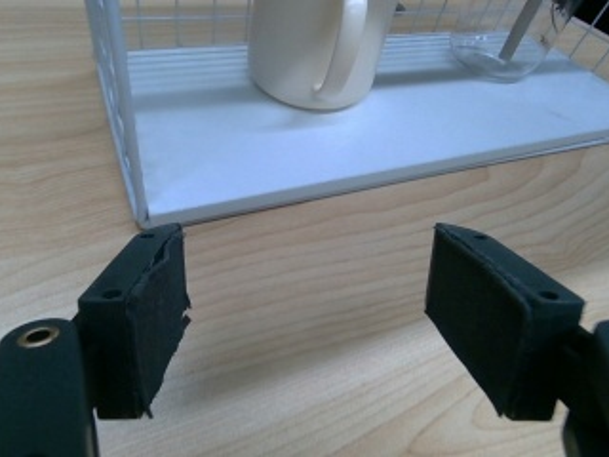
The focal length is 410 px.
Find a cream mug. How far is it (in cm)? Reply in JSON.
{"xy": [311, 46], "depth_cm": 22.3}
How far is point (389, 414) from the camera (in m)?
0.162
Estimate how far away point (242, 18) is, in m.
0.366
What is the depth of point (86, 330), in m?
0.070
